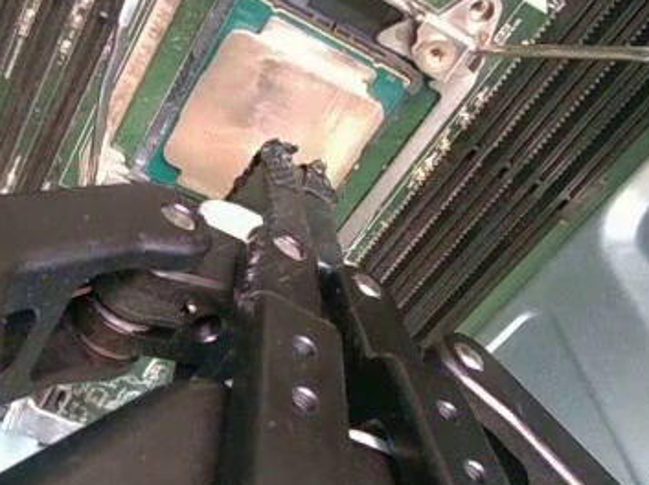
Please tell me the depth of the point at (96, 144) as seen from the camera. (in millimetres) 179 millimetres
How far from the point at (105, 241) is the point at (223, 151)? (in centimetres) 8.7 centimetres
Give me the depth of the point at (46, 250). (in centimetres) 8.4 centimetres
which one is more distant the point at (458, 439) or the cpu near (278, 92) The cpu near (278, 92)
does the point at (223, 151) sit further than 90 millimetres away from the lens Yes
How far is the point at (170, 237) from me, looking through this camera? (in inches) 4.0 inches
